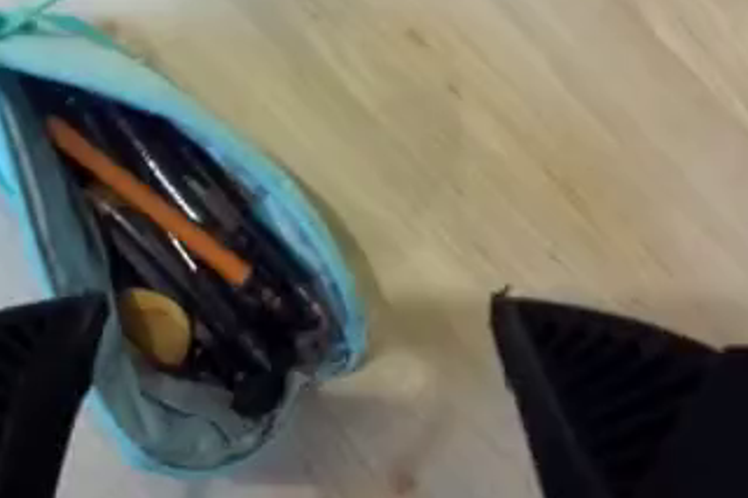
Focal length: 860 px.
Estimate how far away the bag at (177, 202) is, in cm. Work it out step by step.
True span ≈ 9.6 cm
Opposite edges: (34, 269), (267, 161)
Span in pixels = √((267 - 34)² + (269 - 161)²) = 257 px
Depth = focal length × true span / span in pixels = 860 × 9.6 / 257 = 32.1 cm
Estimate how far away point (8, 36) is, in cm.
33.4
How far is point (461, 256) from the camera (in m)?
0.394
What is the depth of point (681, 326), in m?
0.381
